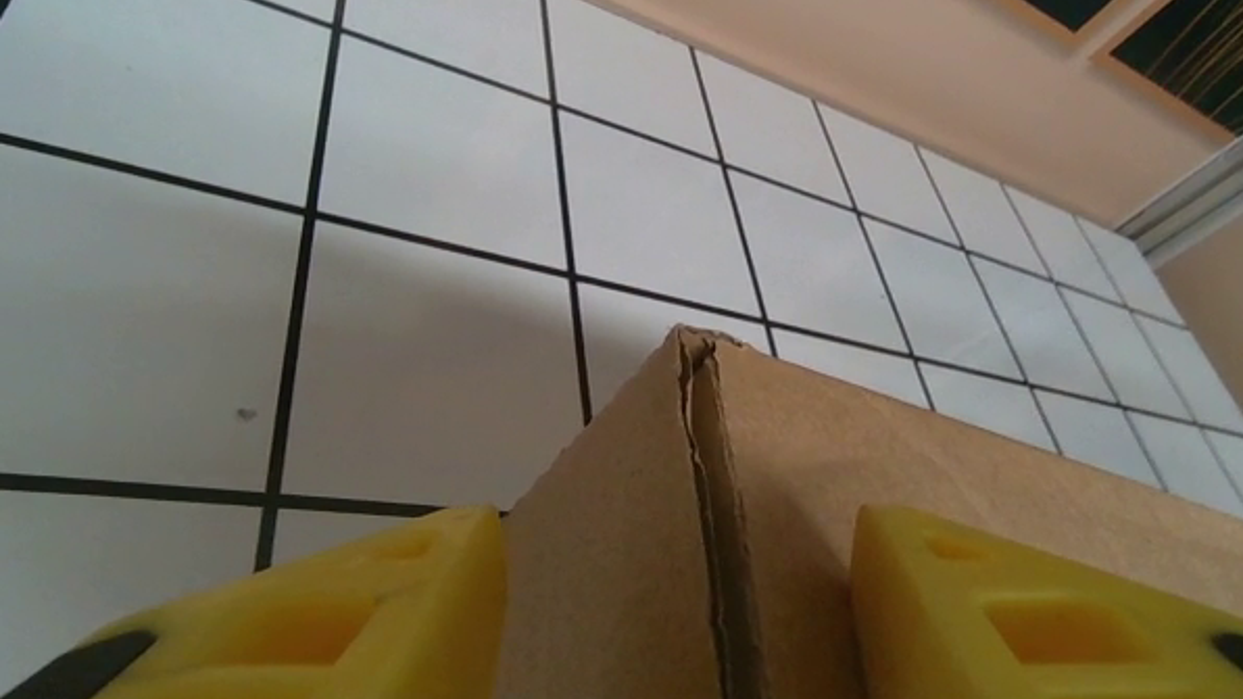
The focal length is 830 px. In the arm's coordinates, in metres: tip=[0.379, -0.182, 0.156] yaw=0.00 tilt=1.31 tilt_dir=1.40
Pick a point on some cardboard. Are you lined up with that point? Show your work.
Cardboard: pixel (683, 543)
Going straight down, the gripper lands at: (675, 547)
Offset right in the picture ≈ 0.000 m
Offset up in the picture ≈ 0.000 m
Picture right, in the arm's axes = (cos(yaw), sin(yaw)) = (cos(0.00), sin(0.00)) = (1.000, 0.000)
Picture up, in the arm's axes = (-sin(yaw), cos(yaw)) = (0.000, 1.000)
Move = offset right · picture right + offset up · picture up = 0.000 · (1.000, 0.000) + 0.000 · (0.000, 1.000) = (0.000, 0.000) m
Goal = tip + move = (0.379, -0.182) + (0.000, 0.000) = (0.379, -0.182) m
Length of the move = √(0.000² + 0.000²) = 0.000 m
Lined up (within 0.02 m)? 0.000 < 0.02, so yes
